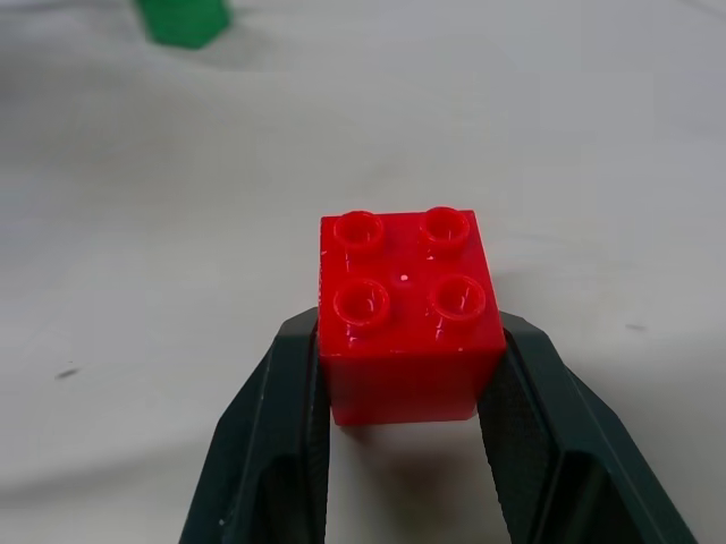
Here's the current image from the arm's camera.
### How distant is the red cube located at (x=406, y=323) from the spot at pixel (x=382, y=350)?
about 6 mm

### Which one is more in the foreground, the spot at pixel (x=512, y=431) or the spot at pixel (x=340, y=464)?
the spot at pixel (x=512, y=431)

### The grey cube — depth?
I'd need a view that shows the grey cube, and this one doesn't.

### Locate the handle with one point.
I can't see the handle here.

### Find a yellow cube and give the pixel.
I don't see a yellow cube.

